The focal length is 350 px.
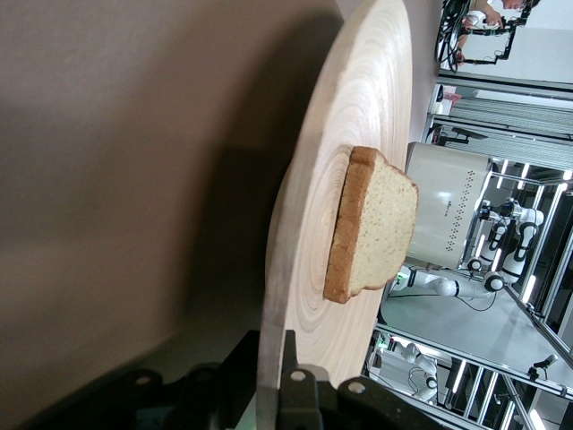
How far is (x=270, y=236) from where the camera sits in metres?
0.154

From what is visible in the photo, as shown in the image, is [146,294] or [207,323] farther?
[207,323]

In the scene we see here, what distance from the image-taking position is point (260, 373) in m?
0.111

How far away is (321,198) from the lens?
17.3 centimetres

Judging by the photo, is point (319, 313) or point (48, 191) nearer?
point (48, 191)

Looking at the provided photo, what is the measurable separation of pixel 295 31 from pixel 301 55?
13 millimetres

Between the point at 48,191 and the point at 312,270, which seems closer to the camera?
the point at 48,191

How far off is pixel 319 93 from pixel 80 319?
9.8cm

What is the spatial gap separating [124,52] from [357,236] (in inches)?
5.88

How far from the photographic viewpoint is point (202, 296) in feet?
0.462

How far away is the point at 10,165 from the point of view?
2.55 inches

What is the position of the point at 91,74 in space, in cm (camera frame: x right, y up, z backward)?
(-4.3, 3.1, -7.5)

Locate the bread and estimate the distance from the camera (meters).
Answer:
(372, 225), 0.212 meters

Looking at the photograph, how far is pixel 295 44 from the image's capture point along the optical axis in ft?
0.517

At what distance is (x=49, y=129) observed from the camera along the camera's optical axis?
70 millimetres

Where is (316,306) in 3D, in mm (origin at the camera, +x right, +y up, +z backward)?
(16, -51, -201)

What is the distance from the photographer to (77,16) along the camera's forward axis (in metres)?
0.069

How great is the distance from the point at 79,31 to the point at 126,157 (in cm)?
2.9

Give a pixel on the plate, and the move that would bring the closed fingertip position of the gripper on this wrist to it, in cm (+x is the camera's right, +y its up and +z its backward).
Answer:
(376, 107), offset (6.4, 13.1, -4.9)
